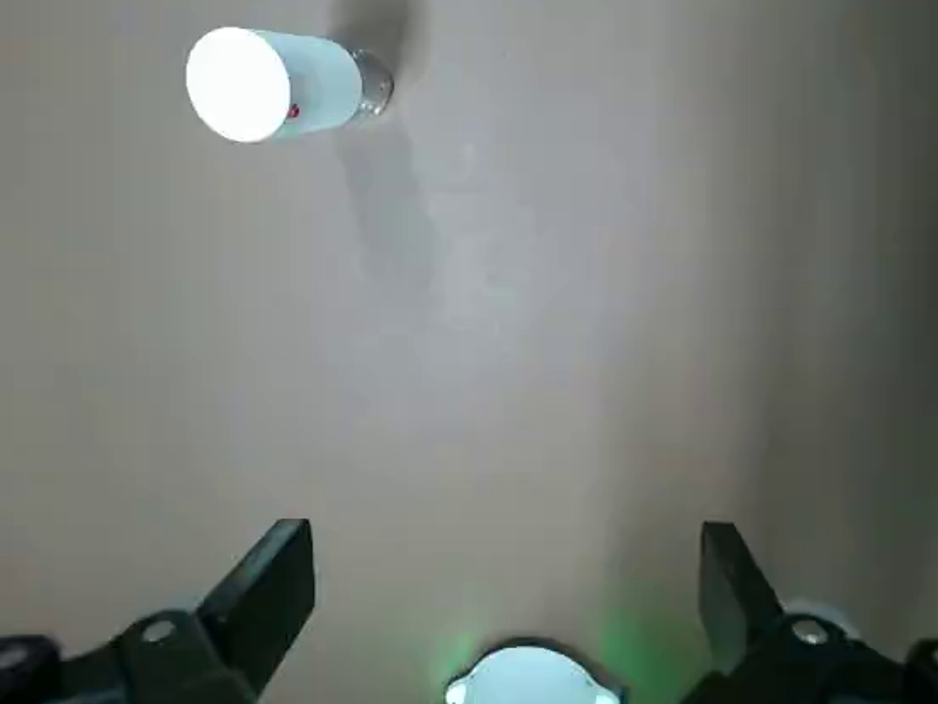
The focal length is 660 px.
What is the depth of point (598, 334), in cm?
57.7
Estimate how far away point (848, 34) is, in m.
0.480
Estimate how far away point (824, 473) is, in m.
0.602
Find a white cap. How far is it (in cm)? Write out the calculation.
Location: (235, 77)
Endpoints: (237, 29), (237, 140)
Span in pixels = 140 − 29 = 111 px
True span ≈ 5.8 cm
Distance = focal length × true span ÷ span in pixels = 660 × 5.8 ÷ 111 = 34.5 cm
